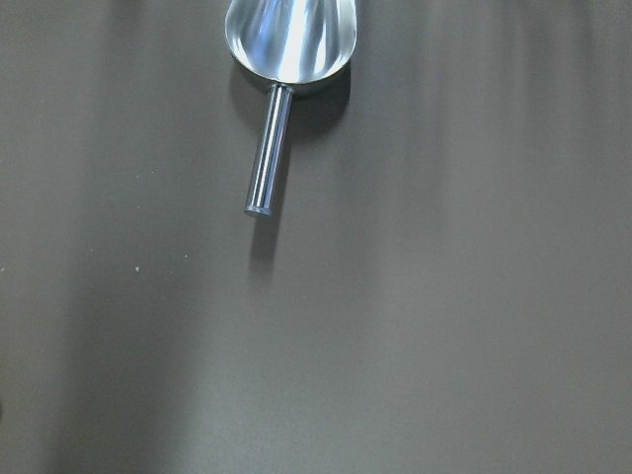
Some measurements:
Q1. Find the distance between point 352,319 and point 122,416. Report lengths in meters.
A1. 0.182 meters

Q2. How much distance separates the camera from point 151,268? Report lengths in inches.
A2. 13.5 inches

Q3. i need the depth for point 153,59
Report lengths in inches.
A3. 14.2 inches

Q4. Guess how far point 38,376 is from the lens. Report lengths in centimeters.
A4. 33.0 centimeters

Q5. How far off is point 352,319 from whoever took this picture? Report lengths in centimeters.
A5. 35.2 centimeters

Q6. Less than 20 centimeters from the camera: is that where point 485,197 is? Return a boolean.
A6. False

